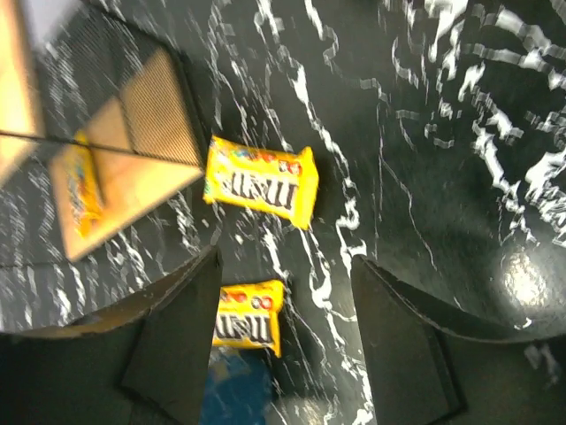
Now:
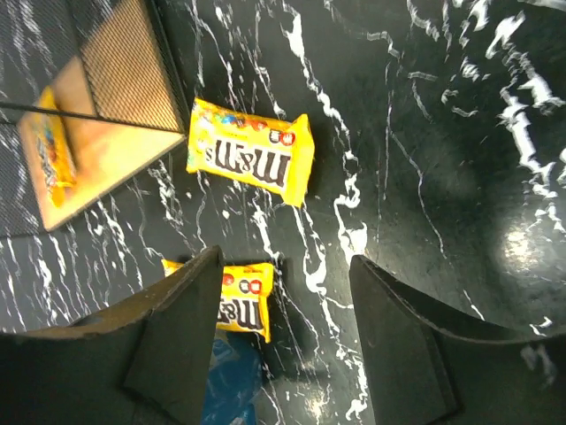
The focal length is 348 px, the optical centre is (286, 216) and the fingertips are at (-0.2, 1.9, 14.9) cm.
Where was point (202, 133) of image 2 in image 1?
[219, 166]
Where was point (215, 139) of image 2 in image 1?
[231, 171]
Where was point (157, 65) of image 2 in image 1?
[180, 111]
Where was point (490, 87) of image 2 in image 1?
[463, 122]
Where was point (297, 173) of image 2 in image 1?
[303, 199]
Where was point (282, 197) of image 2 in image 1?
[290, 221]
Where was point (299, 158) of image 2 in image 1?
[305, 186]
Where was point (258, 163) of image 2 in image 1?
[269, 190]
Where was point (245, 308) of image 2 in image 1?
[257, 324]
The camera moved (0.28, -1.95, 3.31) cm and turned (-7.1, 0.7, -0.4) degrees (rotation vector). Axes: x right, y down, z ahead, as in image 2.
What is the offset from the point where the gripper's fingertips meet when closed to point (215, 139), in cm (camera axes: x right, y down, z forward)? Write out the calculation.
In image 1: (231, 171)
Lens distortion: small
Corrected for the turn = (231, 171) rotated by (7.1, -0.7, 0.4) degrees = (226, 126)
Parallax in y = 126 - 139 = -13 px
Pixels from centre = 126 - 216 = -90 px
Depth = (focal length * move down - pixels from centre * move ahead) / parallax = (348 * (-1.95) - (-90) * 3.31) / (-13) = (-678.6 - (-297.9)) / (-13) = -380.7 / (-13) = 29.3 cm
Right of the camera = (x - centre x) * depth / focal length = (215 - 286) * 29.3 / 348 = -6.0 cm
Down from the camera = (y - centre y) * depth / focal length = (139 - 216) * 29.3 / 348 = -6.5 cm
From the fingertips = (right, down, depth) - fingertips = (-6.0, -6.5, 29.3) - (-0.2, 1.9, 14.9) = (-5.8, -8.4, 14.4) cm
Between the fingers? no
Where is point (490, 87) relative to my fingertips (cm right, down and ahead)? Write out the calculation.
In image 1: (463, 122)
Lens distortion: small
Corrected for the turn = (463, 122) rotated by (7.1, -0.7, 0.4) degrees = (466, 76)
Parallax in x = 466 - 490 = -24 px
Pixels from centre = 466 - 286 = 180 px
Depth = (focal length * move right - pixels from centre * move ahead) / parallax = (348 * 0.28 - 180 * 3.31) / (-24) = (97.44 - 595.8) / (-24) = -498.36 / (-24) = 20.8 cm
Right of the camera ≈ 12.4 cm
Down from the camera ≈ -7.8 cm
From the fingertips = (right, down, depth) - fingertips = (12.4, -7.8, 20.8) - (-0.2, 1.9, 14.9) = (12.6, -9.7, 5.9) cm
Between the fingers? no
